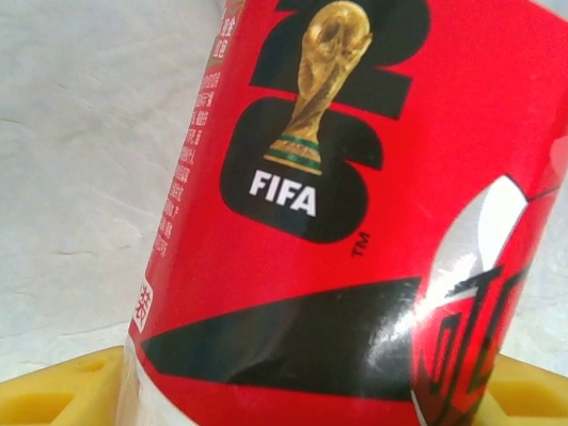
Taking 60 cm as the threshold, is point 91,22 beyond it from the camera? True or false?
False.
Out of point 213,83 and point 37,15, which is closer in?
Point 213,83.
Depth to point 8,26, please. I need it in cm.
Approximately 30 cm.
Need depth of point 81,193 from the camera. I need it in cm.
Approximately 28 cm.
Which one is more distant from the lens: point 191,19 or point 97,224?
Point 191,19.
